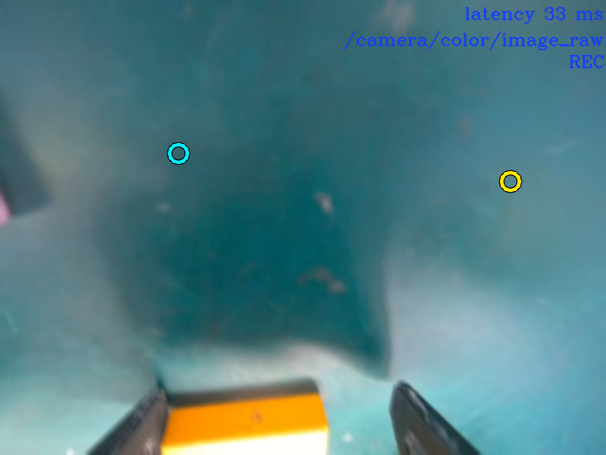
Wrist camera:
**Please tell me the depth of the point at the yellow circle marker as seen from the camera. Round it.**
8 centimetres

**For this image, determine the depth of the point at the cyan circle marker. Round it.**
6 centimetres

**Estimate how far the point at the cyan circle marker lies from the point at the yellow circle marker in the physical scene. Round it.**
9 centimetres

